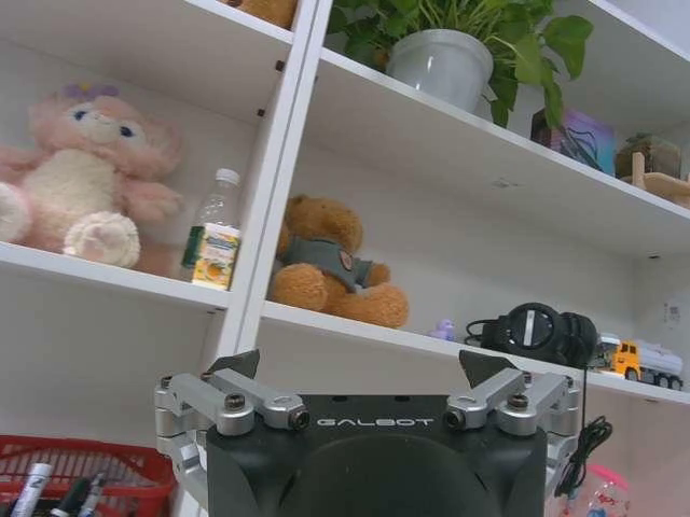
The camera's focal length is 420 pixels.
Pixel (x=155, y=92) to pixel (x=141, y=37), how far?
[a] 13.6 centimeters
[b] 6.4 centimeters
a

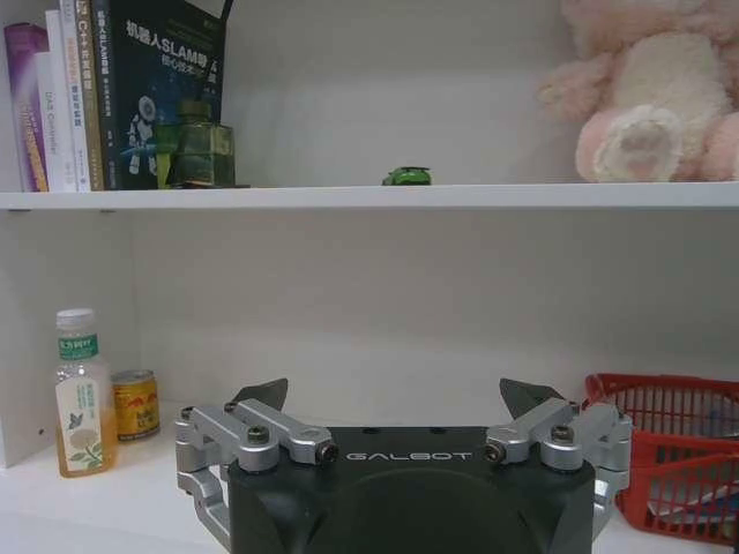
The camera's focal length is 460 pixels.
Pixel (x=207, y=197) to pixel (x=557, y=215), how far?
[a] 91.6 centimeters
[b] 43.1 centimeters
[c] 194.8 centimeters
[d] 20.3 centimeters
b

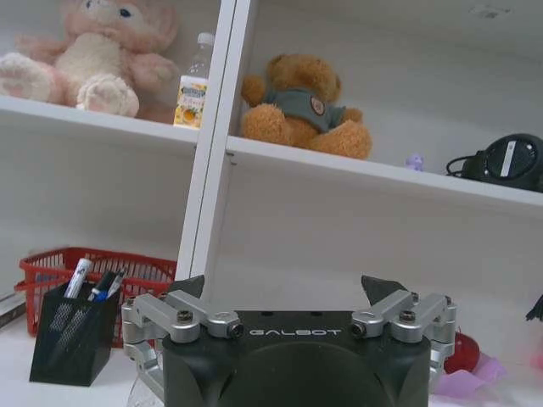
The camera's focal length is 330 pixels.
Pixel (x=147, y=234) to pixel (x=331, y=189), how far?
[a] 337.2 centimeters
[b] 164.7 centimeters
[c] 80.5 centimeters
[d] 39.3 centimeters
d

